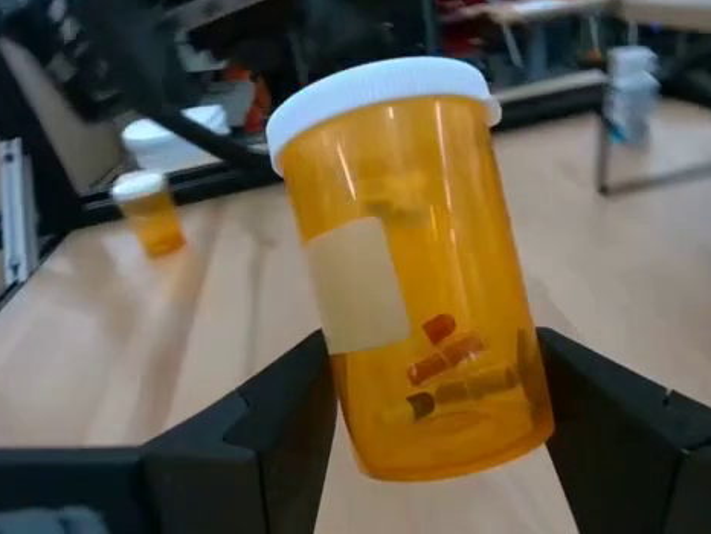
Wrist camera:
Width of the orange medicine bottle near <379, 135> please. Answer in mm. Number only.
37
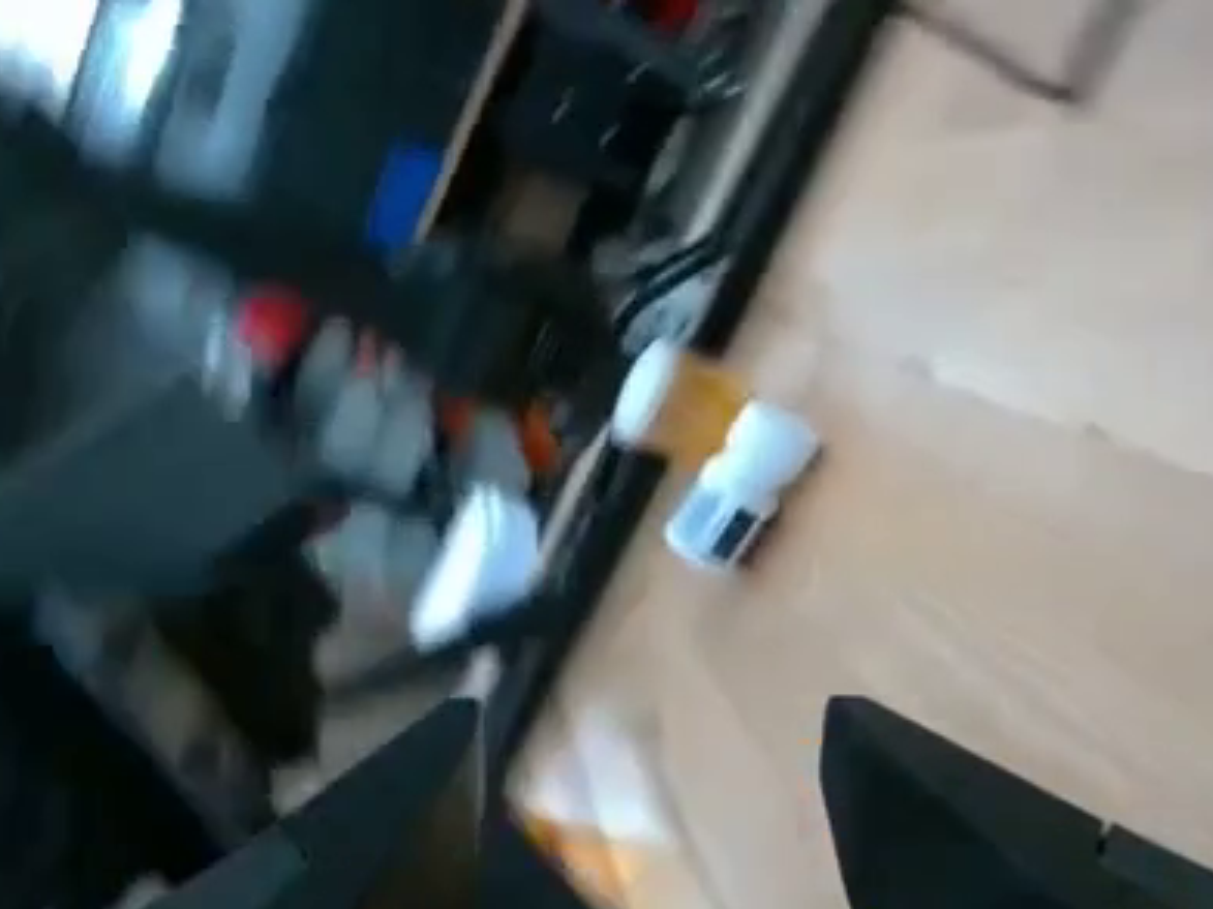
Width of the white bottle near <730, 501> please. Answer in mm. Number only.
32
